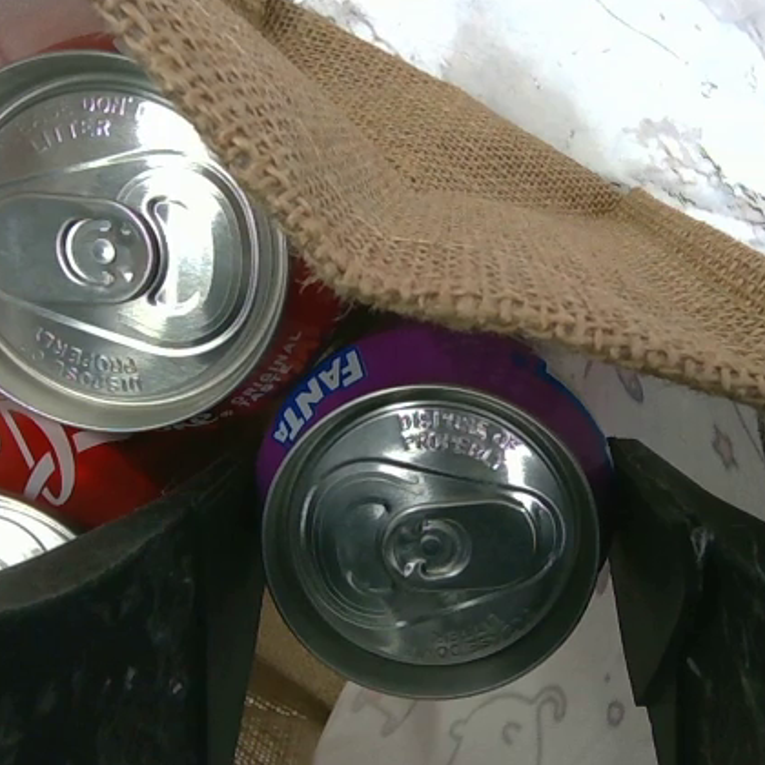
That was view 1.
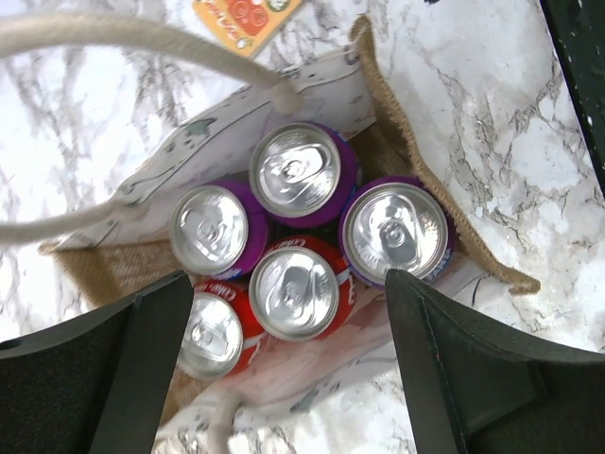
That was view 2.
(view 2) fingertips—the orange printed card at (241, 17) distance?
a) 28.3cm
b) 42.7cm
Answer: a)
